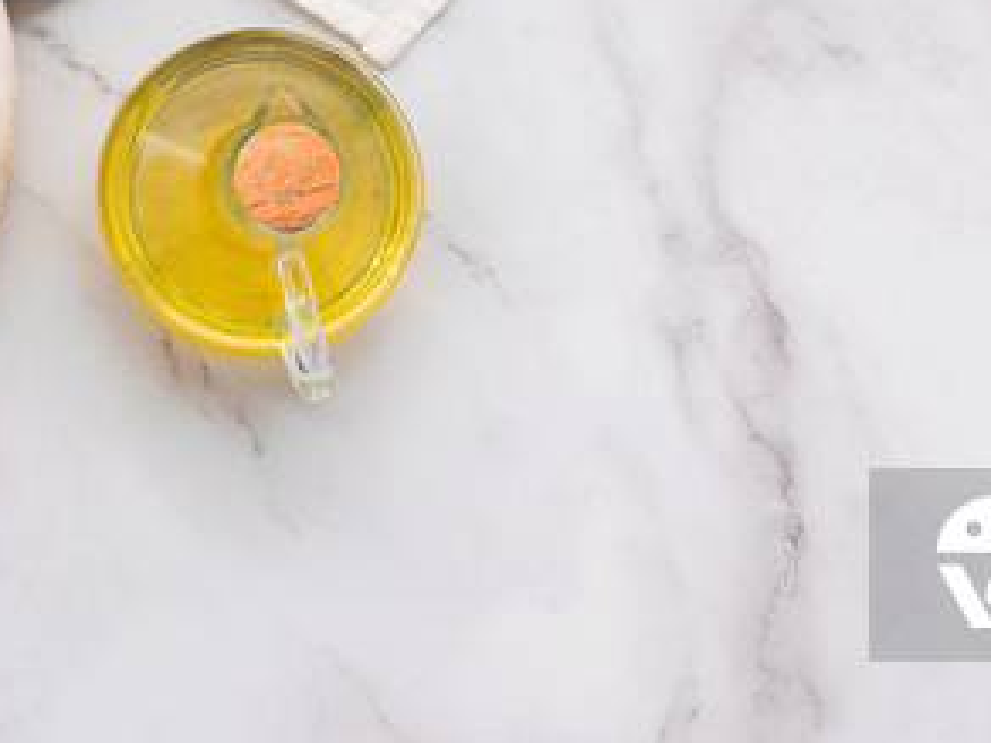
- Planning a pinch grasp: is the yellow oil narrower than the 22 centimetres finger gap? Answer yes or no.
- Yes.
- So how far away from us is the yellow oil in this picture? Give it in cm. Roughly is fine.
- ~62 centimetres.
